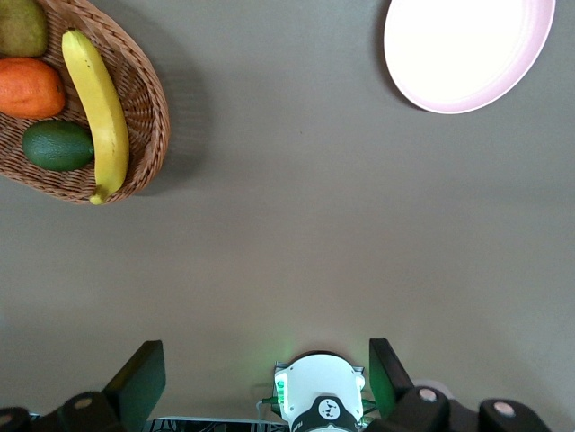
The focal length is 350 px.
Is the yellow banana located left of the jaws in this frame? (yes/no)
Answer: Yes.
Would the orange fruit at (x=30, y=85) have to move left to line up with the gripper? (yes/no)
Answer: No.
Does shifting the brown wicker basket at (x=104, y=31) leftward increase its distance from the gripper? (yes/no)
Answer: Yes.
